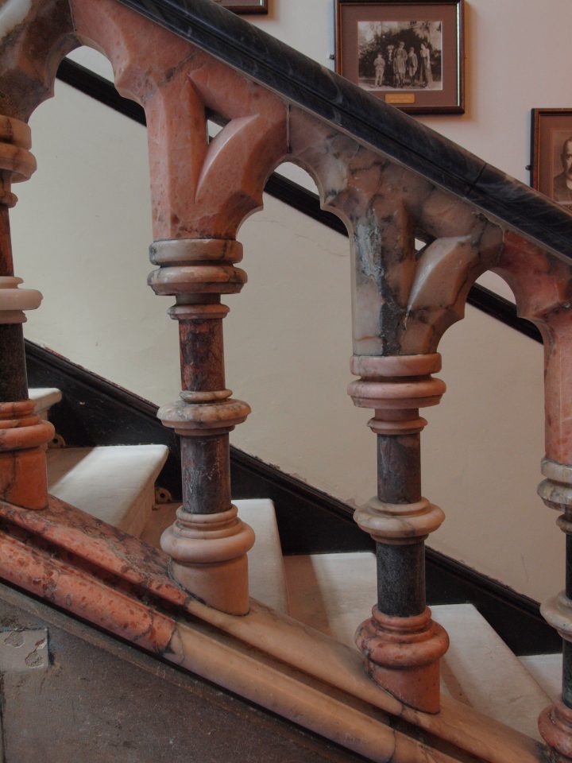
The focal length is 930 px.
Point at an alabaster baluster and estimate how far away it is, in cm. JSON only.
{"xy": [203, 424], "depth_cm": 153.2}
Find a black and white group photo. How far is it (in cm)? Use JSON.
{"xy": [400, 55], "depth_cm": 285.4}
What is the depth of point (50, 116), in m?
2.648
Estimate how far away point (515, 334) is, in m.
2.767
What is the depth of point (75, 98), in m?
2.657
